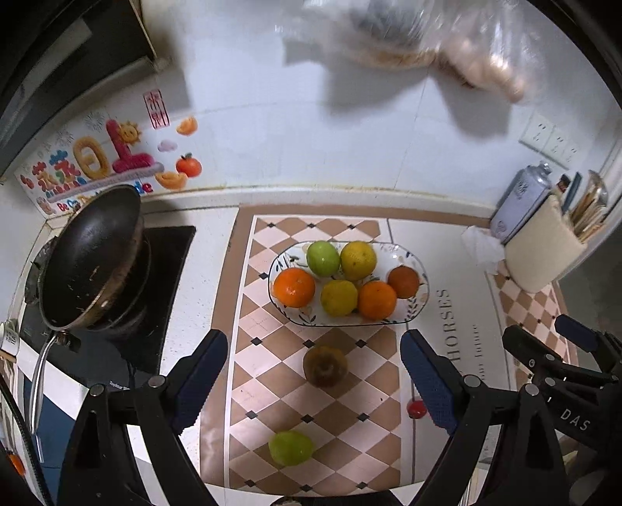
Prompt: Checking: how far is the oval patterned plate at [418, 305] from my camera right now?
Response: About 37.1 centimeters.

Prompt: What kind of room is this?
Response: A kitchen

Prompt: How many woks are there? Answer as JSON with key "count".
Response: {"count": 1}

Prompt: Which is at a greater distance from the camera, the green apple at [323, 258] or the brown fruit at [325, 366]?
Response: The green apple.

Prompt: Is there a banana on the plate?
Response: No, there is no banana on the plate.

